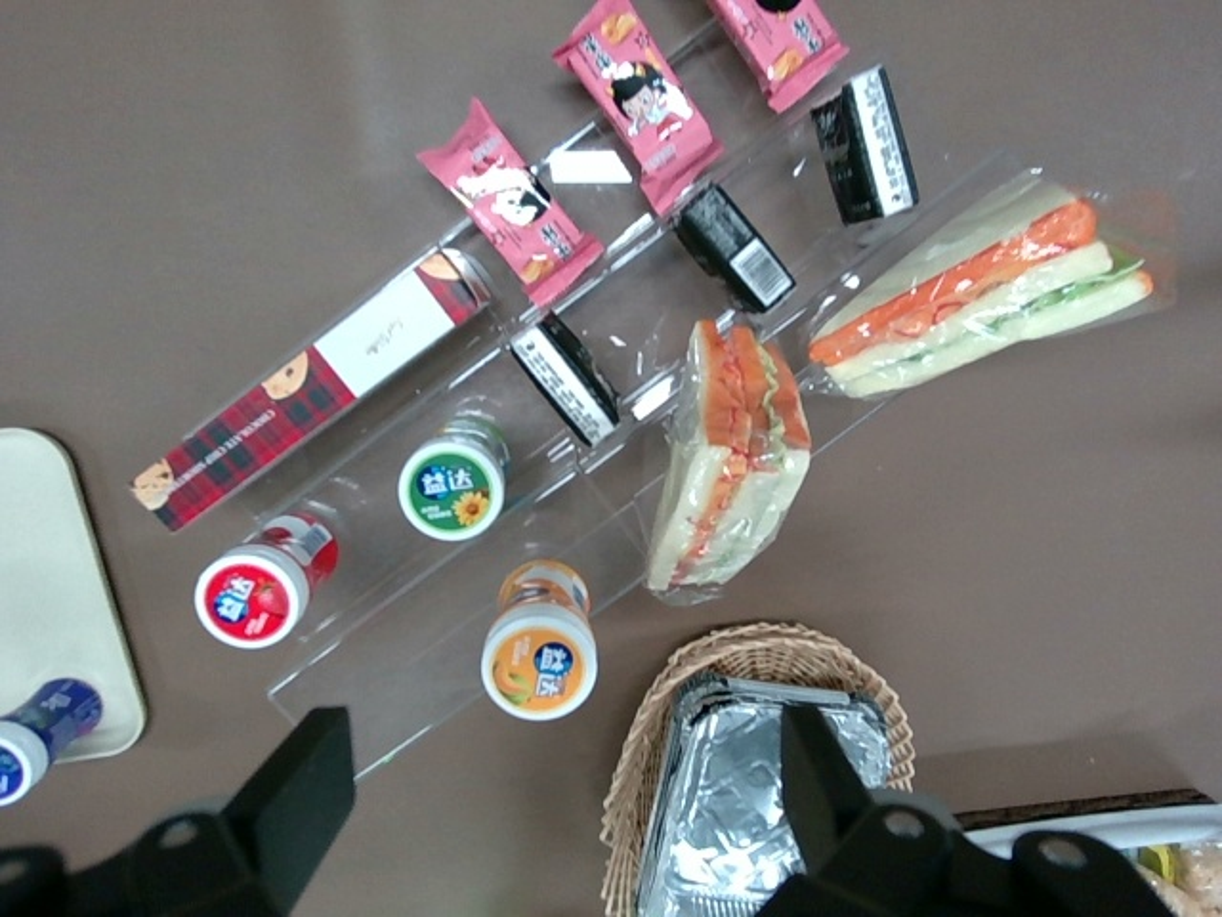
In the real world, the longest dimension of the small dark packet at [715, 230] is about three inches.
The small dark packet at [715, 230] appears at a camera distance of sixteen inches.
The sandwich at [1020, 268] sits thirteen inches from the camera.
